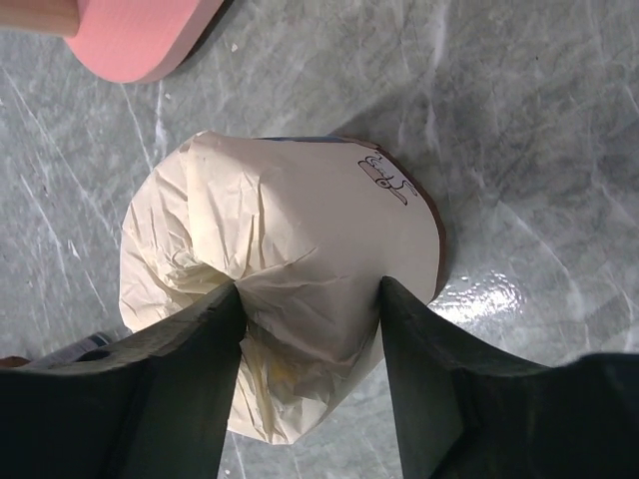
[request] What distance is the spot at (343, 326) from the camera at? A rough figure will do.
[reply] 5in
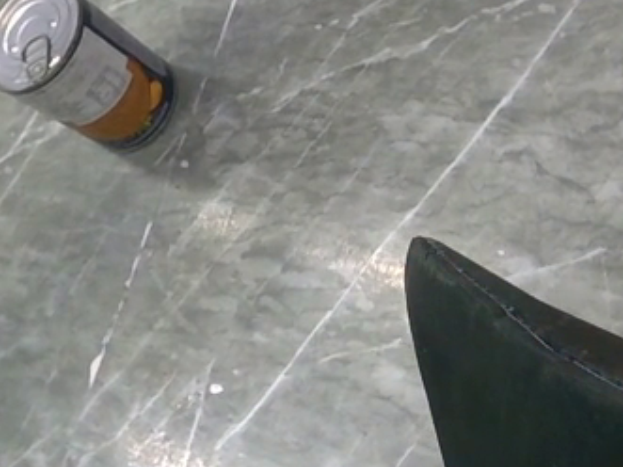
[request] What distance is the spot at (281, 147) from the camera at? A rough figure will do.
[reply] 18in
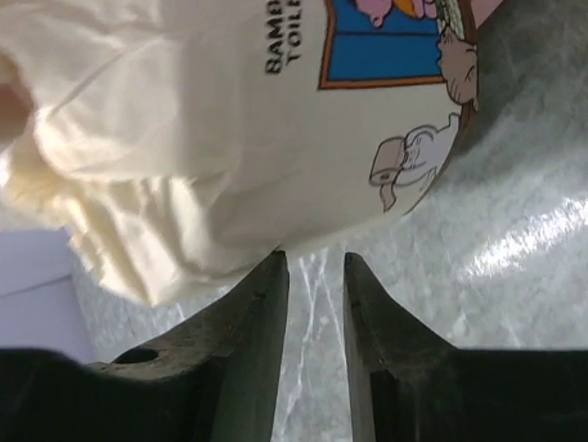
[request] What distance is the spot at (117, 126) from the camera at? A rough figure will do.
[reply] 4in
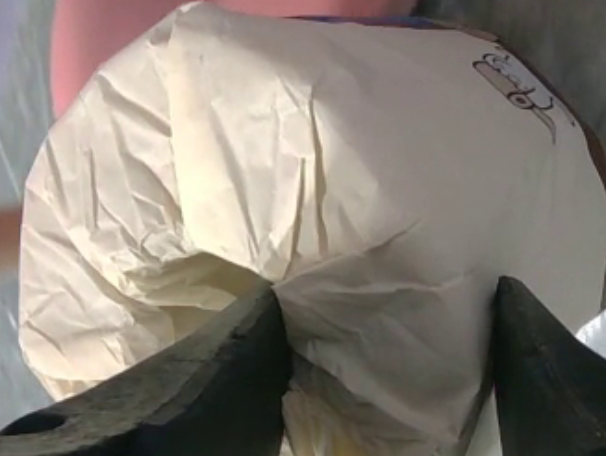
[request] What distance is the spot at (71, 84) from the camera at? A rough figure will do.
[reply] 15in
